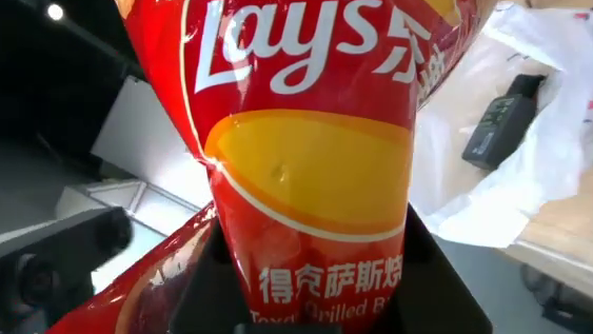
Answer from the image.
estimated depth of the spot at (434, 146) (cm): 59.7
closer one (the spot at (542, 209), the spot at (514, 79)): spot at (542, 209)
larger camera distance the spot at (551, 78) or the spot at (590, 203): spot at (551, 78)
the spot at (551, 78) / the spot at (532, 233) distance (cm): 20.2
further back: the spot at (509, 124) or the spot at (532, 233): spot at (509, 124)
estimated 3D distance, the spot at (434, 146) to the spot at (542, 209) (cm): 27.9
